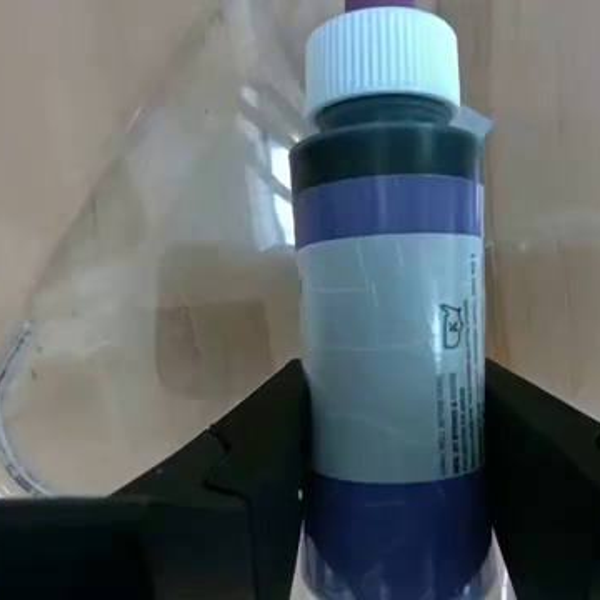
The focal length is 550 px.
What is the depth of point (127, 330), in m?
0.134
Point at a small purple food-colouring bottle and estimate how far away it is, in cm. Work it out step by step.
Position in the image: (387, 265)
Endpoints: (301, 301), (484, 298)
Span in pixels = √((484 − 301)² + (301 − 298)²) = 183 px
Actual span ≈ 3.1 cm
Distance = focal length × actual span ÷ span in pixels = 550 × 3.1 ÷ 183 = 9.3 cm
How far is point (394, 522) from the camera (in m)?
0.085
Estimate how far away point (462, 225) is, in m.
0.089
